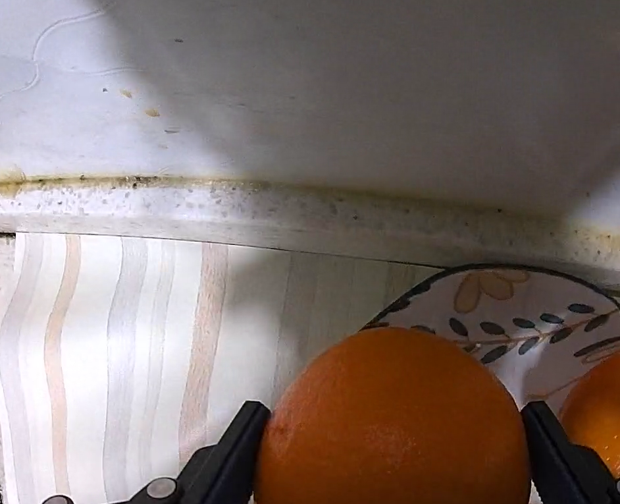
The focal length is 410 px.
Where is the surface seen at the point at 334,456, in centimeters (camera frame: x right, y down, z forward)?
(0.4, 4.2, 7.7)

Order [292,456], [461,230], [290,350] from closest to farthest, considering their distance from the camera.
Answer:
[292,456], [461,230], [290,350]

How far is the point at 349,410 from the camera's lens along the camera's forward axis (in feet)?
0.271

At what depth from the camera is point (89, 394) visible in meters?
0.171

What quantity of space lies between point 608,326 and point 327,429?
0.129 metres

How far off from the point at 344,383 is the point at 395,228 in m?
0.064

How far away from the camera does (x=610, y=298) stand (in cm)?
13.2

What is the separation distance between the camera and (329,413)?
0.275 ft

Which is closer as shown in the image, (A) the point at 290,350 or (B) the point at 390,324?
(B) the point at 390,324

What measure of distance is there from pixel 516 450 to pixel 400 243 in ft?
0.275

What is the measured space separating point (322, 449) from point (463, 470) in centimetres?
3.0

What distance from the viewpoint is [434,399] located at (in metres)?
0.083

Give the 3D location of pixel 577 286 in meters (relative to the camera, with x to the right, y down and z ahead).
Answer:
(0.105, 0.012, 0.135)

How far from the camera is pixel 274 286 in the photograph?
173 millimetres

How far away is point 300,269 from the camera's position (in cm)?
17.3

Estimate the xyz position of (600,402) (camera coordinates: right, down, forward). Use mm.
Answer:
(90, 47, 97)

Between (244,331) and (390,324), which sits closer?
(390,324)

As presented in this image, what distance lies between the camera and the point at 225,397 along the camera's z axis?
6.53 inches

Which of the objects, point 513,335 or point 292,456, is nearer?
point 292,456

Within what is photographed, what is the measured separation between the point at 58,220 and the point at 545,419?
0.211 m

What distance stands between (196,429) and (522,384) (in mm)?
142

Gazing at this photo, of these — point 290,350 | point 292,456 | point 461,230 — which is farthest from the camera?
point 290,350

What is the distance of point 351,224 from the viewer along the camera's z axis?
13.7cm
